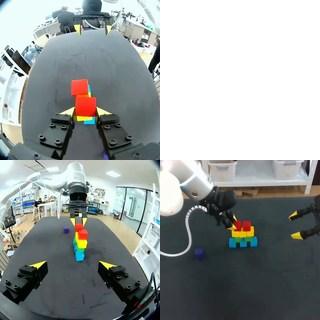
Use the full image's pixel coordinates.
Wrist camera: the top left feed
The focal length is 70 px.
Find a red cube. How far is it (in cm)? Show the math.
Position in the image: (85, 106)
Opposite edges: (75, 106), (96, 107)
Apparent span = √((96 − 75)² + (107 − 106)²) = 21 px
Actual span ≈ 3.0 cm
Distance = focal length × actual span / apparent span = 70 × 3.0 / 21 = 10.0 cm
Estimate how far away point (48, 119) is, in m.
0.209
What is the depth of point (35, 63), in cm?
37.3
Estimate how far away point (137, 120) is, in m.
0.171
